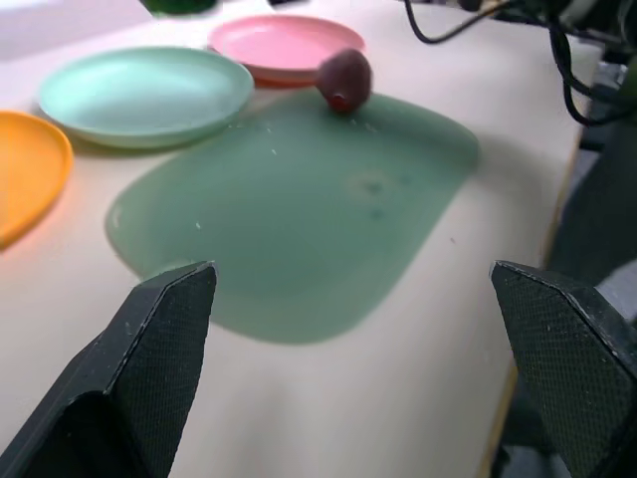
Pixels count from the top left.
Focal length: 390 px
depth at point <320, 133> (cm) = 36
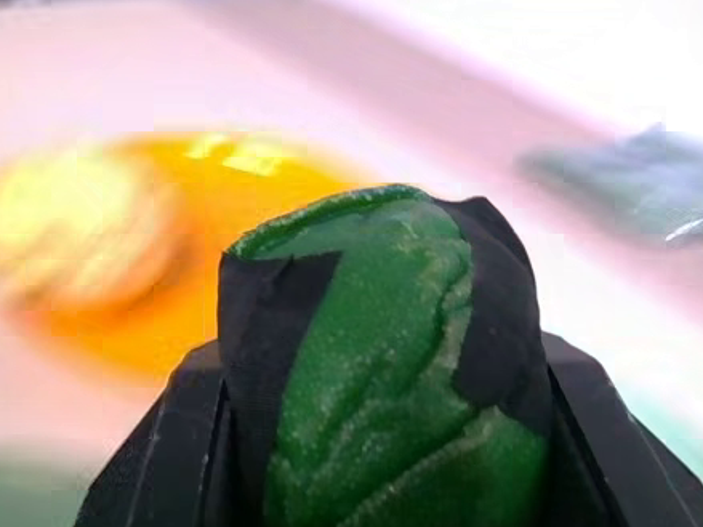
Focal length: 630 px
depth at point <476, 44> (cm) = 65
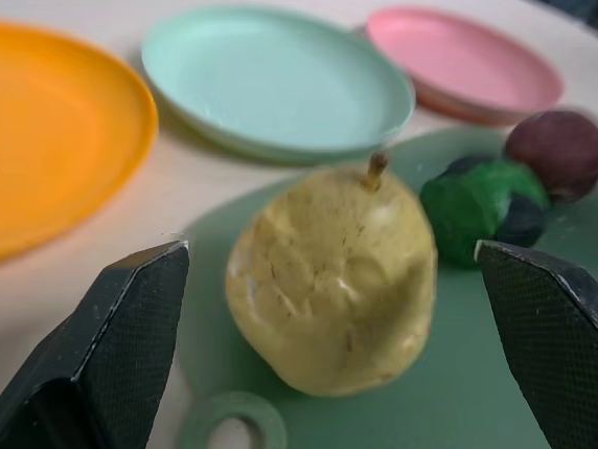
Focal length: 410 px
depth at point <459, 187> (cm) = 19
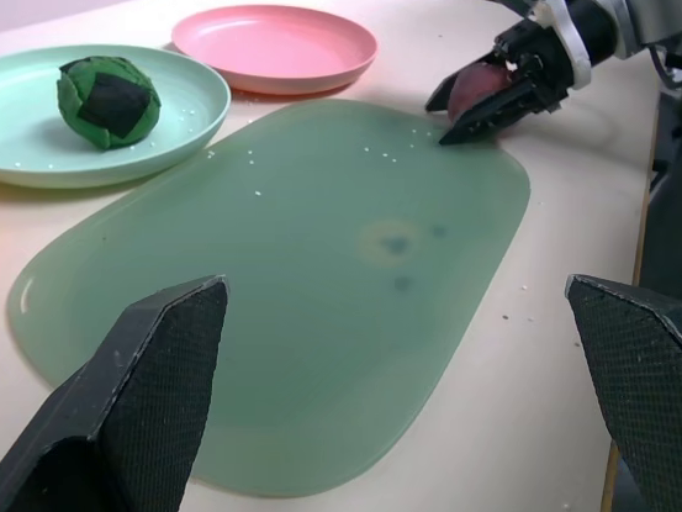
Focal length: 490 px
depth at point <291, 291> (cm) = 25
